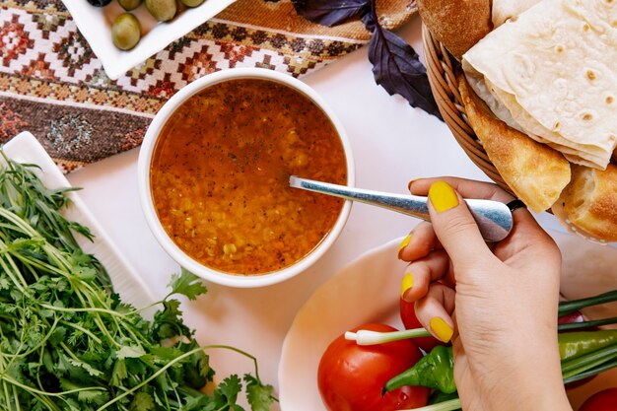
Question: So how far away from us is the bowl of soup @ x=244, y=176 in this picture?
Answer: Roughly 706 millimeters

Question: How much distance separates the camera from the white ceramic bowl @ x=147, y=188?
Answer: Roughly 694 millimeters

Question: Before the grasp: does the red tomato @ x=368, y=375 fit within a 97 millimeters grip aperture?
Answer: Yes

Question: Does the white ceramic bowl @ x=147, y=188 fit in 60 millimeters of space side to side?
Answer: No

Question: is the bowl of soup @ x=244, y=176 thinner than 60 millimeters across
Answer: No

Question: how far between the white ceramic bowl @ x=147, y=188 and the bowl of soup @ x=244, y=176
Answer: Roughly 60 millimeters

